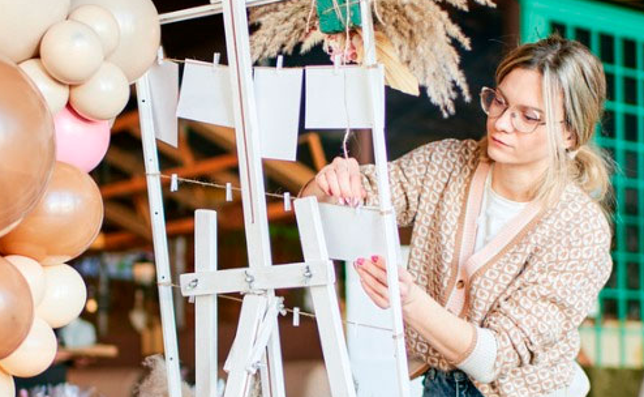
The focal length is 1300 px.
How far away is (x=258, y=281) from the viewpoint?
227 cm

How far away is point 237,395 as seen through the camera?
223 cm

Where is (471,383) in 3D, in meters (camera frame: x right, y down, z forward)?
(0.26, 0.32, 2.22)

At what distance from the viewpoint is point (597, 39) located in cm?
715

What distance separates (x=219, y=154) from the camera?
926 cm

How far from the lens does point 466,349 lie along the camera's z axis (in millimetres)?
2089

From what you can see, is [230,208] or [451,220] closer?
[451,220]

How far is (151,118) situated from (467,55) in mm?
4938

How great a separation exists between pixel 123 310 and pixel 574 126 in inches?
277

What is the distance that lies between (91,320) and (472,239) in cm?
686

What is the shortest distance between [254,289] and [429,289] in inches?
13.7

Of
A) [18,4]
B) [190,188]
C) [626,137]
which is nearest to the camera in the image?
[18,4]

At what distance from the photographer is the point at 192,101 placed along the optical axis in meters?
2.49

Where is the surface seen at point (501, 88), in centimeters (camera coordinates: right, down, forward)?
(31, -19, 228)

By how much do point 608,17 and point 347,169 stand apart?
5187mm

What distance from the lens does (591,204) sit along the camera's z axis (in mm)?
2276

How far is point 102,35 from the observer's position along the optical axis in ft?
7.82

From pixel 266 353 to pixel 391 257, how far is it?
37cm

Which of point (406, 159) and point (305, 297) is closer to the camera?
point (406, 159)

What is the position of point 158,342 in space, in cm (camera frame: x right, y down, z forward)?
(-112, 98, 880)

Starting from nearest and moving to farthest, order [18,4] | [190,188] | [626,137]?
[18,4] < [626,137] < [190,188]

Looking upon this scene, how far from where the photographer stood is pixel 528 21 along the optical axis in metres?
6.85

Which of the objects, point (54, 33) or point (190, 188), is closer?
point (54, 33)
